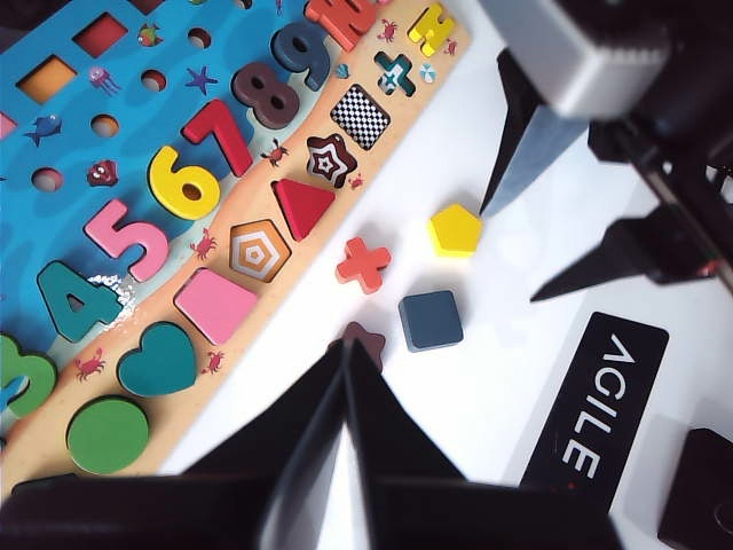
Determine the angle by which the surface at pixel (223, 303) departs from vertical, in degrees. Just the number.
76
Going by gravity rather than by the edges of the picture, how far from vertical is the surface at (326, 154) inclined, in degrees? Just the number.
73
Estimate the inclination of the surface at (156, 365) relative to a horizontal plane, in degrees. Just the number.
17
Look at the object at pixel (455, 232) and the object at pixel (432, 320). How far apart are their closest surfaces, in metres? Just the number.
0.027
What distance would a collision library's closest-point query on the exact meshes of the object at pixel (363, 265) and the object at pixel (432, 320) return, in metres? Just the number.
0.018
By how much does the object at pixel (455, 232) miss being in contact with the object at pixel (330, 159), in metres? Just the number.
0.062
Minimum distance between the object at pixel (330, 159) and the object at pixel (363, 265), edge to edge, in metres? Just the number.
0.037
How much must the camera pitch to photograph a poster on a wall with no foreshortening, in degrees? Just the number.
67
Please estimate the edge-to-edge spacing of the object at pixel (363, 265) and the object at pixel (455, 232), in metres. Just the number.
0.033
